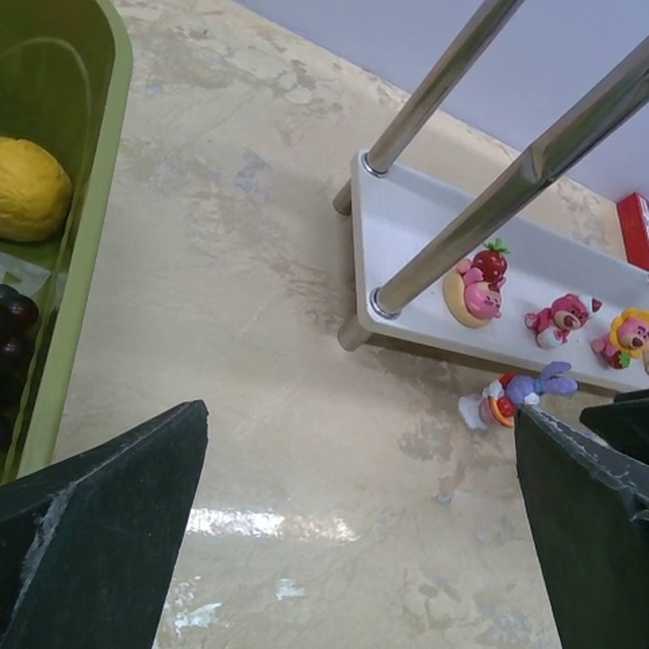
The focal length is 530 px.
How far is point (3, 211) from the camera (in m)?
0.30
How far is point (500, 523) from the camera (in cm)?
48.4
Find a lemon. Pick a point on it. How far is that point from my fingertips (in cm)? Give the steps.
Where the fingertips would meet: at (357, 416), depth ≈ 14.8 cm
Lemon: at (16, 183), depth ≈ 30.2 cm
Forward = object depth - fingertip depth = 30.2 - 14.8 = 15.4 cm
Right of the fingertips ≈ -20.6 cm
Down from the fingertips ≈ -10.9 cm
Distance = √(forward² + right² + down²) = √(15.4² + (-20.6)² + (-10.9)²) = 27.9 cm
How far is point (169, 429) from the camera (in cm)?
12.2
